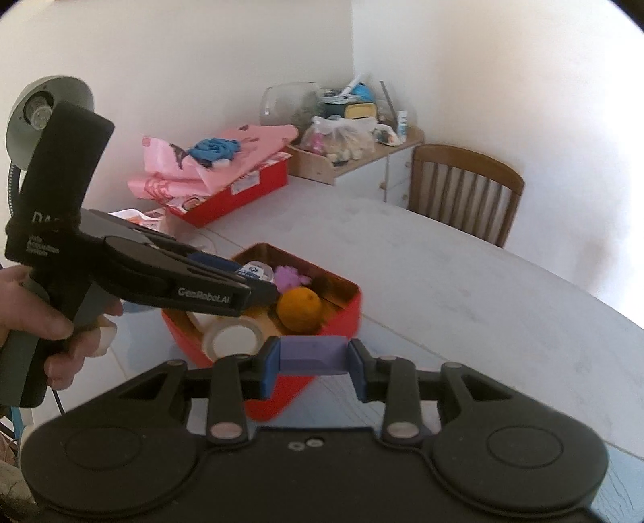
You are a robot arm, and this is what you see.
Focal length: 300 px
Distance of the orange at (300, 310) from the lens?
0.338m
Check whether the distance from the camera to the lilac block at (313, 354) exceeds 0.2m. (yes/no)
no
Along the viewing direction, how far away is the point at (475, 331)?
0.356m
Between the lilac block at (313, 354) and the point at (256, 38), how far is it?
0.954m
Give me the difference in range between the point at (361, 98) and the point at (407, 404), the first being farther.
0.891m
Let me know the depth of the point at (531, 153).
0.801m
